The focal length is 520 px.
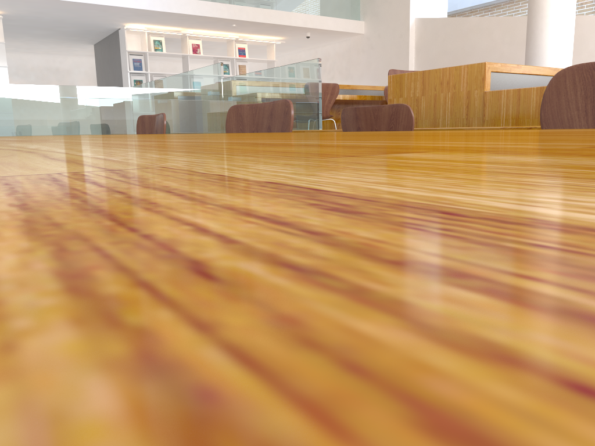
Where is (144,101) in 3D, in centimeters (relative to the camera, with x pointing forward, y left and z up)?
(296, 87, 70)

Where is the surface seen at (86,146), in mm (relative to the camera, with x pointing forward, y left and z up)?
(186, 76, 28)

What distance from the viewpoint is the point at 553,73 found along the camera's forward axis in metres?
3.15

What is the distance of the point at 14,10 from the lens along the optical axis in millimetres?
7213

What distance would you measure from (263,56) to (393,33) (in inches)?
162

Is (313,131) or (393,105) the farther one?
(313,131)

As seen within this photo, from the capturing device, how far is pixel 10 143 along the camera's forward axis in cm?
27

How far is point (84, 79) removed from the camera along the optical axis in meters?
11.9

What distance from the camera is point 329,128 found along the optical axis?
576 centimetres

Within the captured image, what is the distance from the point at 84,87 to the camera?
713cm

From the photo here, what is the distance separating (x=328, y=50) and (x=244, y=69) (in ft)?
6.67

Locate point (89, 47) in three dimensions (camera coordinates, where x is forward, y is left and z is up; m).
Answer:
(10.51, 4.24, 3.57)

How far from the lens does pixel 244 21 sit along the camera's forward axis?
8.24 metres

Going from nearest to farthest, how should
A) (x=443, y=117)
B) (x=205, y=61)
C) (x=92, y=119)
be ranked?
(x=92, y=119) < (x=443, y=117) < (x=205, y=61)

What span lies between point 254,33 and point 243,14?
3.71ft

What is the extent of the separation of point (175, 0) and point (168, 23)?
2.65 feet

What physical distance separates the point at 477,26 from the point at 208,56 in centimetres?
453

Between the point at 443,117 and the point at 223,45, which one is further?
the point at 223,45

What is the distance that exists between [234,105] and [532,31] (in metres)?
4.49

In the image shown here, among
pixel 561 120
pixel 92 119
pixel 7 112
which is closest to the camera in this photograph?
pixel 561 120

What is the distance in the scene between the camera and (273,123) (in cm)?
144

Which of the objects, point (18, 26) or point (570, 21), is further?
point (18, 26)

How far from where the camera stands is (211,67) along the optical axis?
5.16 meters
